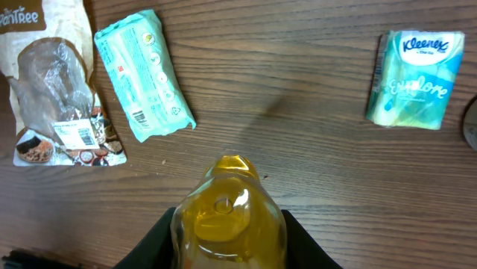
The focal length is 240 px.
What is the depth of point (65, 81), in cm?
27.8
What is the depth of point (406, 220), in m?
0.249
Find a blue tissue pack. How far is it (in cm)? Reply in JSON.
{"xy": [416, 78], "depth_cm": 18.8}
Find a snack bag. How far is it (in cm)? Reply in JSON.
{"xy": [51, 82], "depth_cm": 27.8}
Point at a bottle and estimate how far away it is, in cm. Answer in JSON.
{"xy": [226, 217], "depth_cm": 7.4}
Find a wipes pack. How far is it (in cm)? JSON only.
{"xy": [143, 75], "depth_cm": 24.8}
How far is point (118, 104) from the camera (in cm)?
29.8
